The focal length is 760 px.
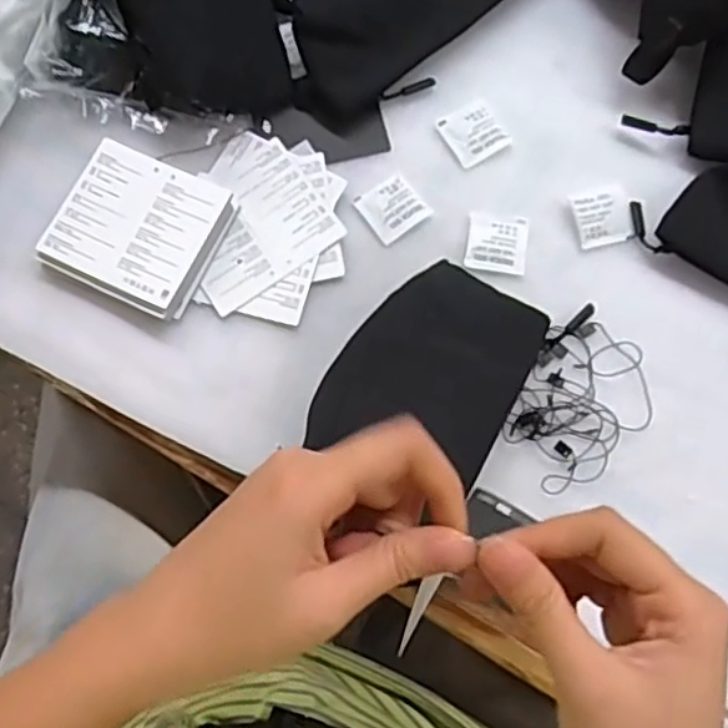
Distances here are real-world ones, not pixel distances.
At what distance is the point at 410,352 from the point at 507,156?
0.181 meters

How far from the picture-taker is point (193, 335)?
491 mm

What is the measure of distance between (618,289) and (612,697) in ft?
0.987

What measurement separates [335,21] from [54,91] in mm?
200

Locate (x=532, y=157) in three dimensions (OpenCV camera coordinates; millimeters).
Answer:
(116, -142, 519)

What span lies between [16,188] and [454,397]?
327 millimetres

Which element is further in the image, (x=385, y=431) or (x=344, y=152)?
(x=344, y=152)

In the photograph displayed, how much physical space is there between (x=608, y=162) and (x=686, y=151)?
0.052 m

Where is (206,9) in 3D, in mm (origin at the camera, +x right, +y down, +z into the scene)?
(-105, -236, 499)

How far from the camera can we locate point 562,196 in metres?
0.509

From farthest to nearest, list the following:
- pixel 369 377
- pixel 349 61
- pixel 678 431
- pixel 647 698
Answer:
pixel 349 61 > pixel 678 431 > pixel 369 377 > pixel 647 698

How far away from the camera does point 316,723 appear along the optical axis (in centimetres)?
39.3

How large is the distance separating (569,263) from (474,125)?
11.8cm

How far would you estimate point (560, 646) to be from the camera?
0.256m

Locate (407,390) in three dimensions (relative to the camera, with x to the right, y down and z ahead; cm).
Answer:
(2.4, 1.5, 41.9)

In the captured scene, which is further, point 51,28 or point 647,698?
point 51,28

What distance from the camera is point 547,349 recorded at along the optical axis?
48.3cm

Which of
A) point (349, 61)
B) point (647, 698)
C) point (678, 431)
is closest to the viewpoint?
point (647, 698)

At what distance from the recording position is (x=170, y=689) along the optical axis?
254 millimetres

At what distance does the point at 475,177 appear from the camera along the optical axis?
515 millimetres

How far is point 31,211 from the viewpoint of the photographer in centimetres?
50.6

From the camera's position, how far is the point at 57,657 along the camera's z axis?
271mm

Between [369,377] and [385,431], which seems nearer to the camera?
[385,431]
